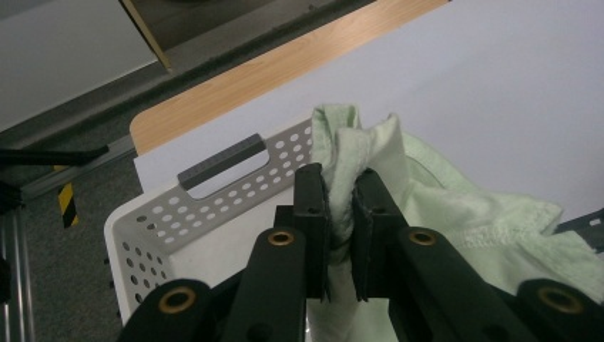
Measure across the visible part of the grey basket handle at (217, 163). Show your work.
True span ≈ 7.7 cm
Edge pixels: (179, 183), (263, 140)
Apparent span = √((263 − 179)² + (183 − 140)²) = 94 px
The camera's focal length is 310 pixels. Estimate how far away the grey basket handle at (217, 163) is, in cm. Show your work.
Depth = focal length × true span / apparent span = 310 × 7.7 / 94 = 25.4 cm
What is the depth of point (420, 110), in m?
0.36
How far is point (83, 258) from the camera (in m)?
0.97
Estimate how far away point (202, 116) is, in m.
0.43
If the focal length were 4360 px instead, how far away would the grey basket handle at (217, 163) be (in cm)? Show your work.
Depth = focal length × true span / apparent span = 4360 × 7.7 / 94 = 357.1 cm
